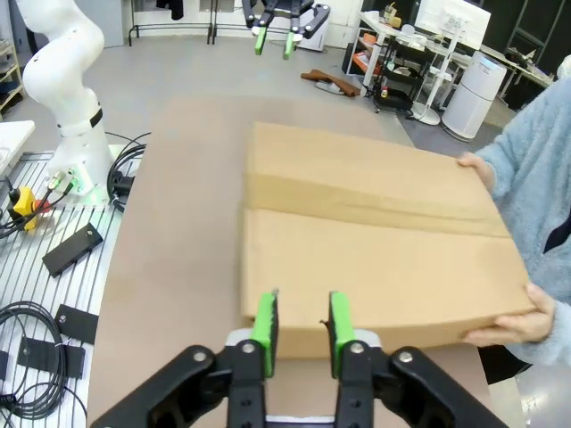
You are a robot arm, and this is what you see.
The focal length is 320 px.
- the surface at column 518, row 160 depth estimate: 491 mm
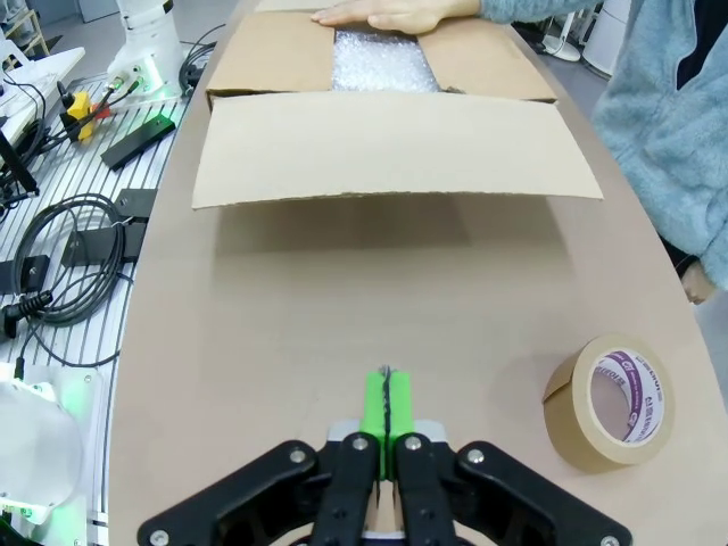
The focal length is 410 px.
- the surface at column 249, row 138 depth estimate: 313 mm
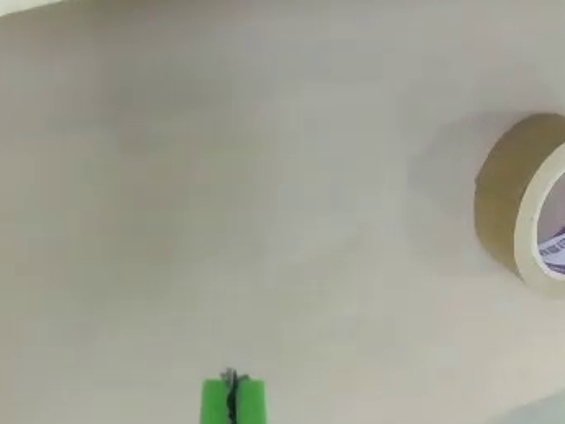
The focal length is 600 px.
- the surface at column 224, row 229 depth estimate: 337 mm
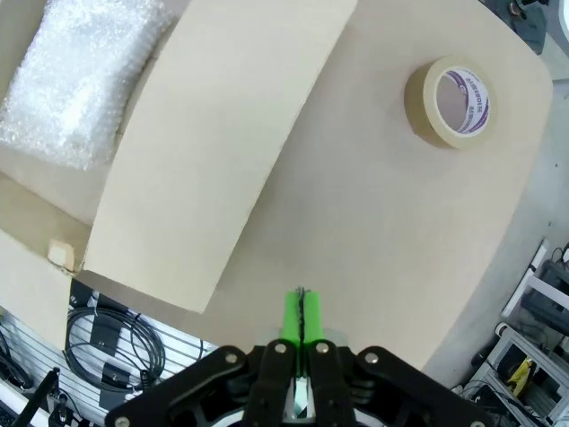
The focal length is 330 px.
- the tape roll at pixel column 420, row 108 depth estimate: 315 mm
